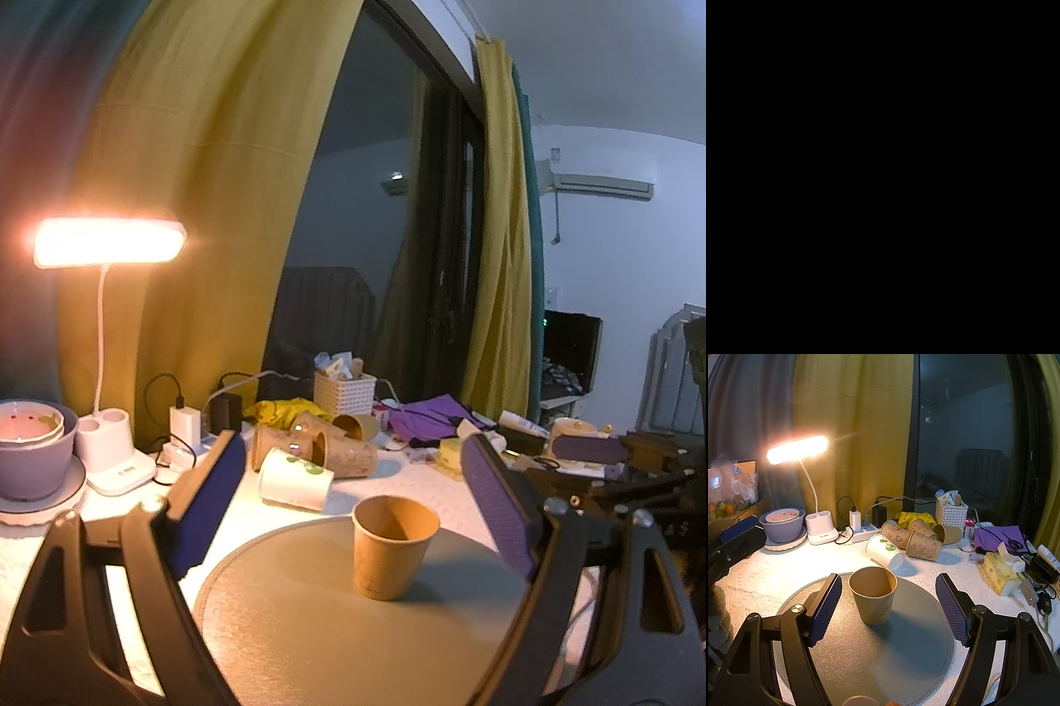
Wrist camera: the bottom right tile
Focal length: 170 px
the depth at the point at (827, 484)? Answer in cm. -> 50.0 cm.
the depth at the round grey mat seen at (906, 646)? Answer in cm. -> 20.8 cm.
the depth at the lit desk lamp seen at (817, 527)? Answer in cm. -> 51.8 cm.
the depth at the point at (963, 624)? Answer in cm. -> 6.2 cm.
